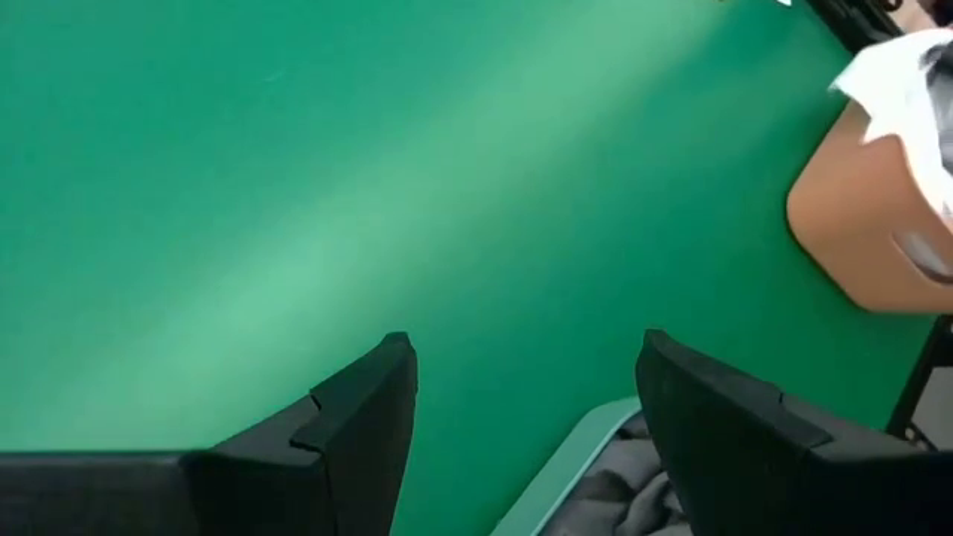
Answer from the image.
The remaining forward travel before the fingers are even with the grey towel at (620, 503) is 11.7 cm.
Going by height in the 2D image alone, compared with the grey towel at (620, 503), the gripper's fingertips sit higher.
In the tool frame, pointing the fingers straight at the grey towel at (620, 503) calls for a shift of 6.9 cm to the right and 16.4 cm down.
